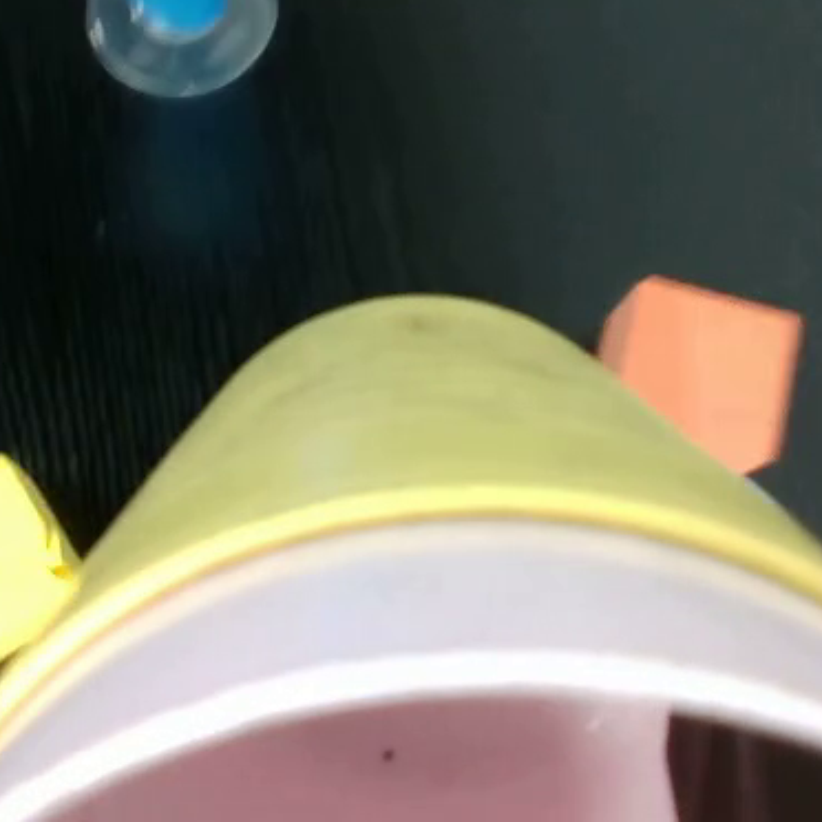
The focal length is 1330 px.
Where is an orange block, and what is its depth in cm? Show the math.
Position in the image: (705, 356)
Edge pixels: (599, 347), (788, 398)
Size in the image = sqrt((788 - 599)^2 + (398 - 347)^2) = 196 px
Actual size: about 4.3 cm
Distance from the camera = focal length * actual size / size in the image = 1330 * 4.3 / 196 = 29.2 cm
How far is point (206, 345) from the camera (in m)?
0.328
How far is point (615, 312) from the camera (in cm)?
32.5
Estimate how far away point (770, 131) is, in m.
0.347
